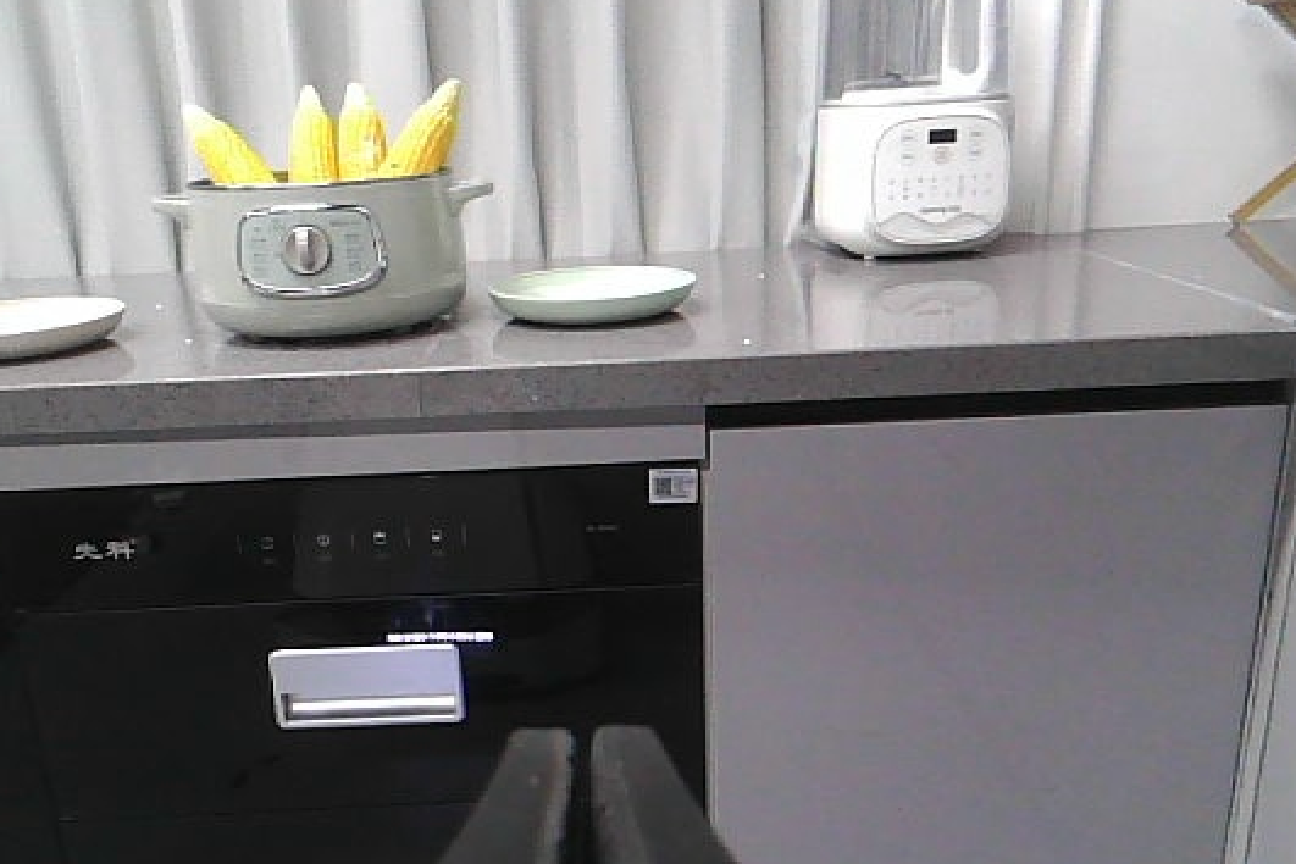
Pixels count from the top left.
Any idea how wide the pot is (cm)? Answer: 12.4 cm
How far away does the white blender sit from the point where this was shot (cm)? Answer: 129.1 cm
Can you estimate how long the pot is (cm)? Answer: 23.6 cm
